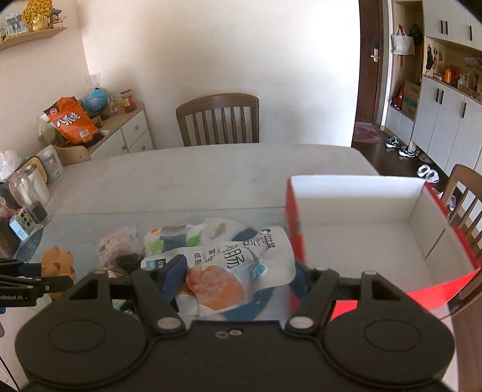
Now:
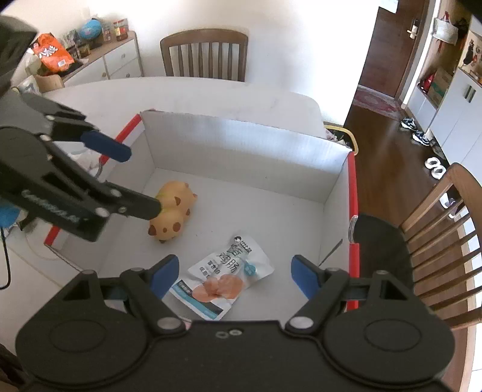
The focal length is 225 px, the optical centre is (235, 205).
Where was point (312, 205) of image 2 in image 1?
[403, 225]
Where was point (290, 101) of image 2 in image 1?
[341, 154]
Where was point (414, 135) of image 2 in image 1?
[400, 151]
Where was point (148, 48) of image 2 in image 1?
[158, 118]
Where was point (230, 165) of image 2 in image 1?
[355, 210]
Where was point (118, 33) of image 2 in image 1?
[127, 104]
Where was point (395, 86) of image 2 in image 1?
[370, 111]
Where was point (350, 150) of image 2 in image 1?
[425, 181]
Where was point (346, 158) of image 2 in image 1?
[424, 185]
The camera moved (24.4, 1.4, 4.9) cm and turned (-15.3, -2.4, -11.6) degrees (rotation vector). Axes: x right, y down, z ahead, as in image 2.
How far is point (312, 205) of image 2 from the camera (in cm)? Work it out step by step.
In image 1: (403, 225)
Lens distortion: too large to triangulate
Depth: about 31.1 cm
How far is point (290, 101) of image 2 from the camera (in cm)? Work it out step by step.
In image 1: (341, 154)
Lens distortion: too large to triangulate
Depth: about 48.1 cm
